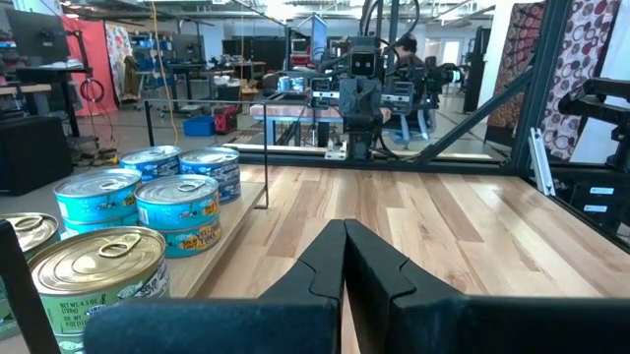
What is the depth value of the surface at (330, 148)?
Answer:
The camera is separated from the surface at (330, 148) by 0.83 m.
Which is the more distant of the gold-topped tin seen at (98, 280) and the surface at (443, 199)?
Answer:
Seen from the camera, of the gold-topped tin seen at (98, 280) and the surface at (443, 199) the further one is the surface at (443, 199).
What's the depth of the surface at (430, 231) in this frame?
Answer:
Seen from the camera, the surface at (430, 231) lies at a depth of 0.48 m.
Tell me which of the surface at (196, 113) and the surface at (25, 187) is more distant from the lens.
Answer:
Comparing the surface at (196, 113) with the surface at (25, 187), the object at greater depth is the surface at (196, 113).
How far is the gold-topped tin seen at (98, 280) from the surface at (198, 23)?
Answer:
The vector from the gold-topped tin seen at (98, 280) to the surface at (198, 23) has a length of 4.69 m.
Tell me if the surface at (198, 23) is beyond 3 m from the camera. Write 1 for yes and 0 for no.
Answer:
1
